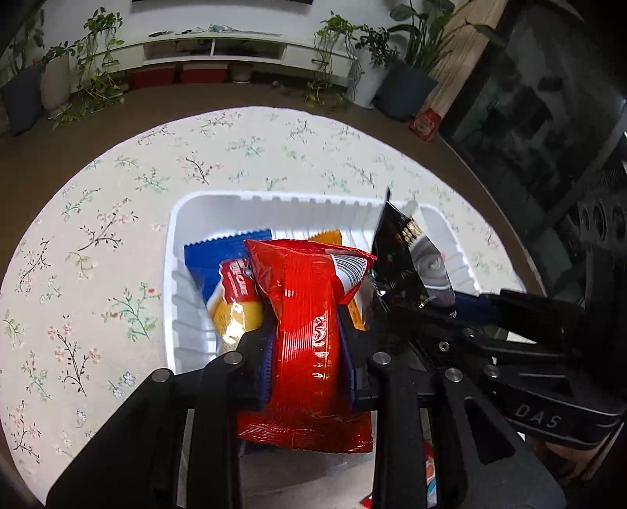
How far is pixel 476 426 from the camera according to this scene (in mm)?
43

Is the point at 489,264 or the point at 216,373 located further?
the point at 489,264

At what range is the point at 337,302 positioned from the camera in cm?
11.2

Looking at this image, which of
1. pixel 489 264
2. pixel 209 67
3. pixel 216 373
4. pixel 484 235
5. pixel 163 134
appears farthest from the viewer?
pixel 209 67

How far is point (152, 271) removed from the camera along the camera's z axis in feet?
0.51

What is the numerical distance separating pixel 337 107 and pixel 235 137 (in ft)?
5.33

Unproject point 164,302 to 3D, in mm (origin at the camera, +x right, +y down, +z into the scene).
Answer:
(-79, 28, 118)

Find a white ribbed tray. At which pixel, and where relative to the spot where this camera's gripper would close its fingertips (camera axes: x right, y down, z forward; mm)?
(184,235), offset (-84, -46, 23)

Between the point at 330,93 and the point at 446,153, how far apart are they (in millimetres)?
1250

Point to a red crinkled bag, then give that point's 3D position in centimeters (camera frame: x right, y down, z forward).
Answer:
(310, 313), at (0.2, 2.6, 9.9)

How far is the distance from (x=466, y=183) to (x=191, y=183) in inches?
84.35

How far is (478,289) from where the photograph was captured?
20.2 cm

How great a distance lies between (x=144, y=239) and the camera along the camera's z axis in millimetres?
166

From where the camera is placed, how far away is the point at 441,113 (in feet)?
6.07

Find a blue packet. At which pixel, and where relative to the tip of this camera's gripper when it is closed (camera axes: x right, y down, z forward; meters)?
[220, 259], offset (-0.050, -0.030, 0.007)

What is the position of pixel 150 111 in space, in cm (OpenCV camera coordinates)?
(-90.0, -81.4, 102.0)

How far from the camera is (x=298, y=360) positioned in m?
0.09

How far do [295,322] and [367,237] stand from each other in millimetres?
155

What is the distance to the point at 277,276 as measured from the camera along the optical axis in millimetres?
117

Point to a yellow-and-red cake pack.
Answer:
[235, 302]
